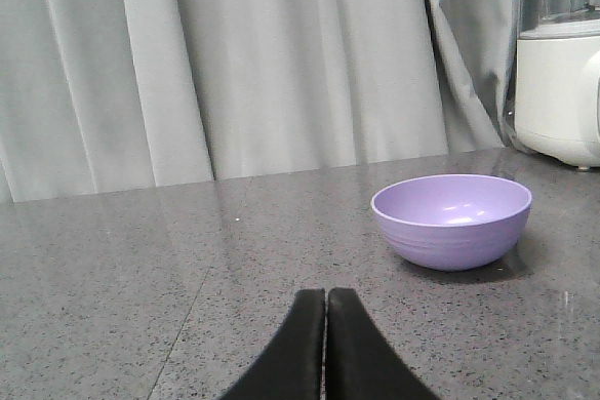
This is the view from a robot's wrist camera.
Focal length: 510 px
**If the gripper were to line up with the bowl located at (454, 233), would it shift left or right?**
For alignment with the bowl located at (454, 233), the direction of travel is right.

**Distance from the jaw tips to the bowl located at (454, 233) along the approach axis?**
The bowl located at (454, 233) lies ahead of the gripper tips, along the gripper axis, by 25.9 cm.

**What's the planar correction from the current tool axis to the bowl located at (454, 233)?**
In the tool frame, pointing the fingers straight at the bowl located at (454, 233) calls for a shift of 10.4 cm to the right and 9.9 cm down.

